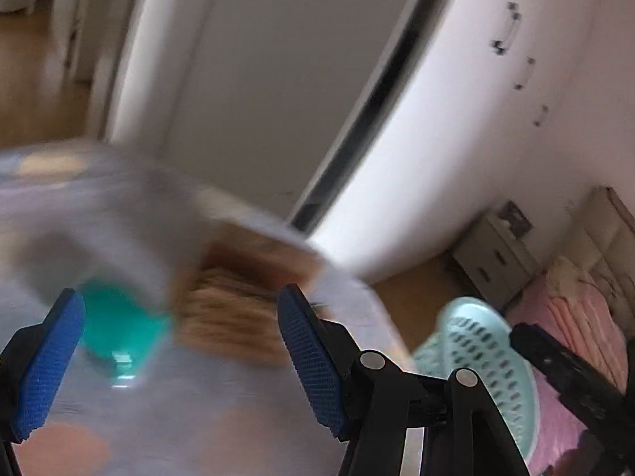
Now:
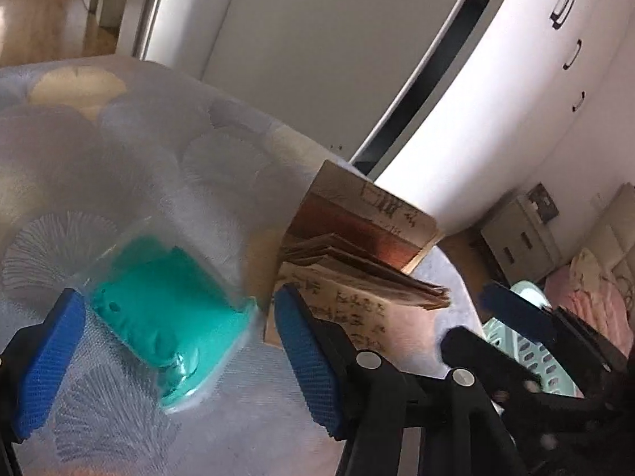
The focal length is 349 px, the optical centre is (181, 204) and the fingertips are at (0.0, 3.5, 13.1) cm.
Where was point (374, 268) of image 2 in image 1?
[263, 295]
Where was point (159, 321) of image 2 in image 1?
[115, 339]
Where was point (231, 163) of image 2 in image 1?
[164, 220]
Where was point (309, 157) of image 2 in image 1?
[223, 212]
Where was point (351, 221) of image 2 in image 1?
[240, 260]
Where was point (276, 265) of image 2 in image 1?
[185, 293]
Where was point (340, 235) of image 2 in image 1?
[231, 272]
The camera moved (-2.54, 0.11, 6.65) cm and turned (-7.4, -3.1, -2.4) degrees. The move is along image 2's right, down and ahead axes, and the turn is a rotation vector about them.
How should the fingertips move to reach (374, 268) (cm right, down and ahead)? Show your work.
In image 1: (263, 295)
Lens distortion: too large to triangulate
Depth ≈ 13.2 cm
Right of the camera ≈ 8.3 cm
Down from the camera ≈ 2.7 cm
Offset = (right, down, depth) - fingertips = (8.3, 2.7, 13.2) - (0.0, 3.5, 13.1) = (8.3, -0.8, 0.1) cm
Between the fingers? no
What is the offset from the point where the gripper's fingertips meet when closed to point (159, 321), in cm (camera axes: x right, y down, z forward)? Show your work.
In image 1: (115, 339)
Lens distortion: too large to triangulate
Depth ≈ 11.5 cm
Right of the camera ≈ -0.8 cm
Down from the camera ≈ 4.0 cm
Offset = (right, down, depth) - fingertips = (-0.8, 4.0, 11.5) - (0.0, 3.5, 13.1) = (-0.8, 0.5, -1.6) cm
Between the fingers? yes
